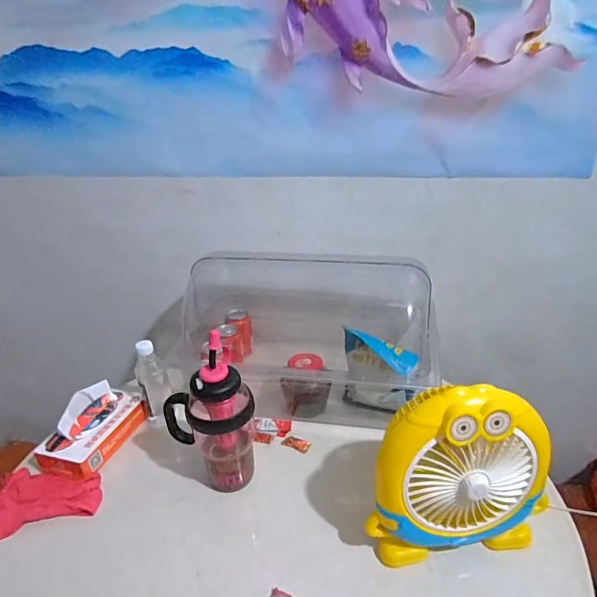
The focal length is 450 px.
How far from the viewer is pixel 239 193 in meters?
1.048

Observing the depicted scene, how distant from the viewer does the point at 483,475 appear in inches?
22.58

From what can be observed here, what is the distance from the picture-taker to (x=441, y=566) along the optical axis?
63.6 cm

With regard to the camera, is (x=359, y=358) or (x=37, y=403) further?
(x=37, y=403)

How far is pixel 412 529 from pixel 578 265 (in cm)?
83.3

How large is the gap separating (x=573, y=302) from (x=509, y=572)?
30.29 inches

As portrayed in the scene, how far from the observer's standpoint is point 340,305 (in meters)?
1.139

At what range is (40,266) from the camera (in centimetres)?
130.4

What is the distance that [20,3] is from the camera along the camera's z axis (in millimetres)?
912

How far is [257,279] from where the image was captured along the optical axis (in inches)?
43.52

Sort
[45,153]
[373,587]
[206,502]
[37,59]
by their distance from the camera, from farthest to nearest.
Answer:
1. [45,153]
2. [37,59]
3. [206,502]
4. [373,587]

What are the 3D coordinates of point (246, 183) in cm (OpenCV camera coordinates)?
(-11.6, -25.3, 103.1)

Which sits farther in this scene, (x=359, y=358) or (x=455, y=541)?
(x=359, y=358)

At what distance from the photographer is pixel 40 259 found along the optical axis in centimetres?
129.0

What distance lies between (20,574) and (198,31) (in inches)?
38.53

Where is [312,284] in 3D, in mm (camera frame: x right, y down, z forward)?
(34, -33, 1122)

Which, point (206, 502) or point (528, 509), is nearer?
point (528, 509)

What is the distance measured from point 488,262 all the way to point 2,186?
122.0 cm

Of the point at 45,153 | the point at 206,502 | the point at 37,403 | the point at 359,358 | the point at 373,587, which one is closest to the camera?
the point at 373,587

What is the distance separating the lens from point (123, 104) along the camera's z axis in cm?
98.8

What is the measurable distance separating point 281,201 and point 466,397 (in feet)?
2.074

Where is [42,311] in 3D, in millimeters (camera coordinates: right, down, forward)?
(-781, 43, 1383)

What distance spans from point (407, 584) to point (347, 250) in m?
0.699
